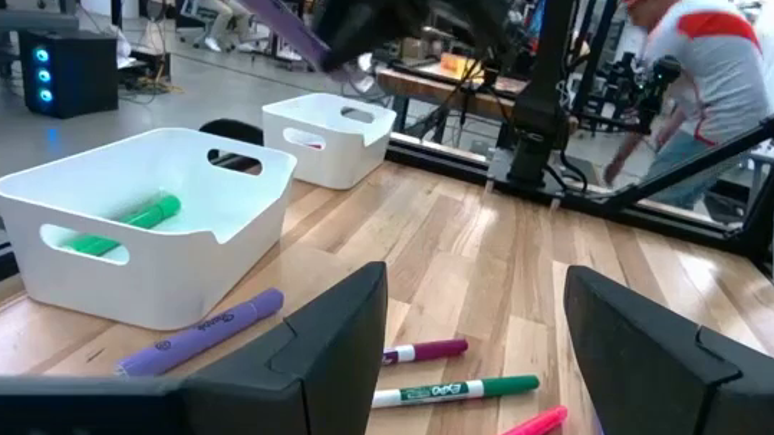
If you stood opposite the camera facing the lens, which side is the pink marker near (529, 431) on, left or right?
Left

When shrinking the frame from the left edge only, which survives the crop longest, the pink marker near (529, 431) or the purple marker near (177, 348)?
The pink marker

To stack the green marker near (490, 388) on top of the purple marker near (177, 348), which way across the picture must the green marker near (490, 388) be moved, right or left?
Left

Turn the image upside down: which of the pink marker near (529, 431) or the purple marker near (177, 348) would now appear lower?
The purple marker

